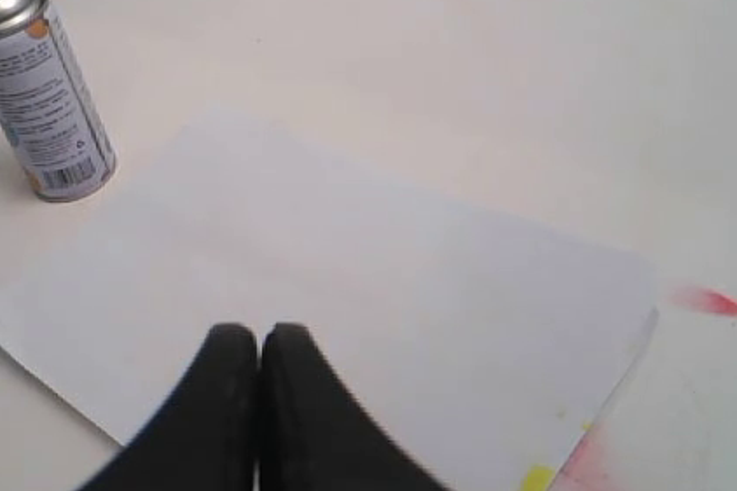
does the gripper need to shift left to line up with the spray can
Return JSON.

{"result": true}

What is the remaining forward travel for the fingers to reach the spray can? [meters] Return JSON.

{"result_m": 0.384}

